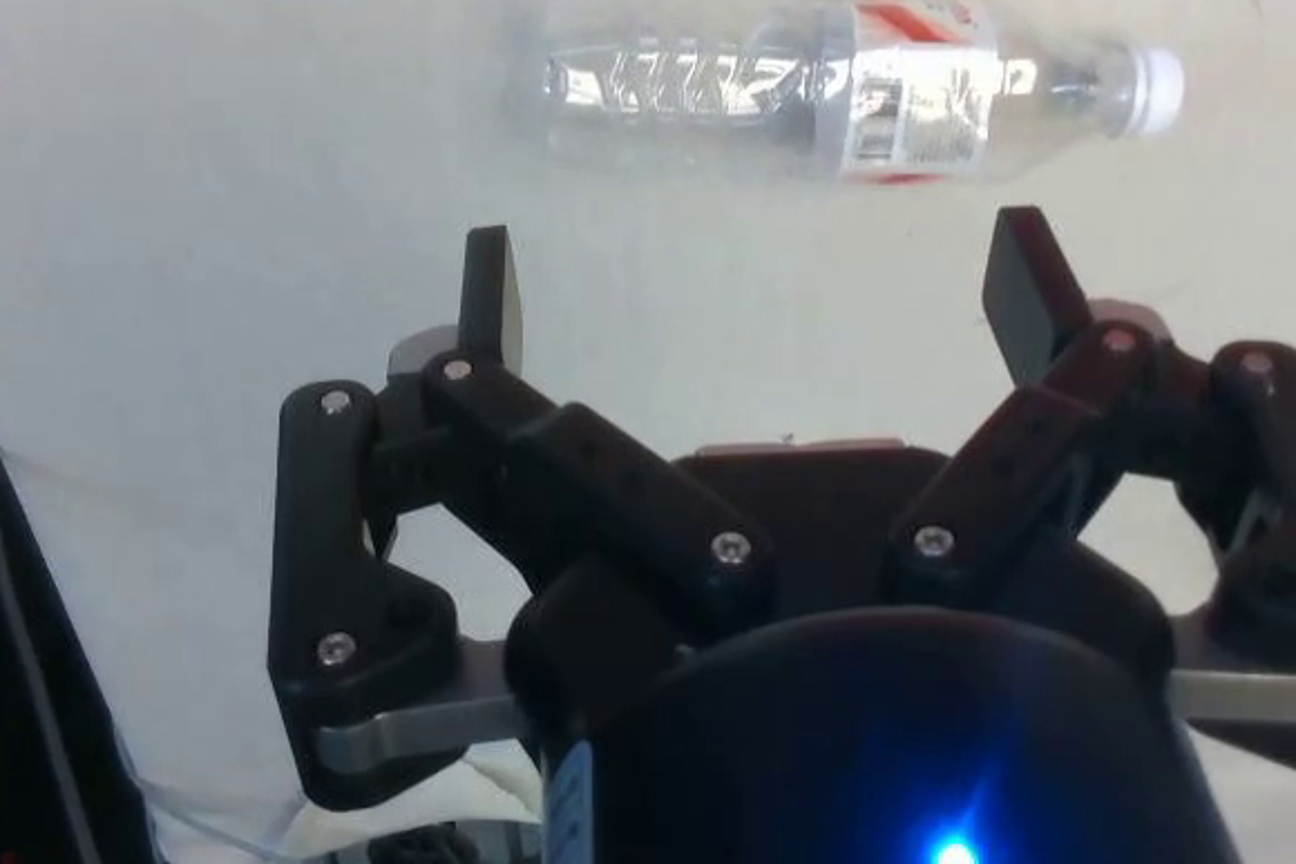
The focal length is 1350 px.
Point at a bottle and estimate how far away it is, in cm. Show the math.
Position in the image: (731, 81)
Edges: (528, 78), (1180, 98)
Apparent span = √((1180 − 528)² + (98 − 78)²) = 652 px
Actual span ≈ 23.5 cm
Distance = focal length × actual span / apparent span = 1350 × 23.5 / 652 = 48.7 cm
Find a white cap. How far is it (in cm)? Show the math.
Position in the image: (1158, 85)
Edges: (1151, 135), (1158, 48)
Apparent span = √((1158 − 1151)² + (135 − 48)²) = 87 px
Actual span ≈ 3.0 cm
Distance = focal length × actual span / apparent span = 1350 × 3.0 / 87 = 46.6 cm
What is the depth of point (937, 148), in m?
0.469
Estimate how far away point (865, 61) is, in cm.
45.7
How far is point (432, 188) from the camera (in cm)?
55.5
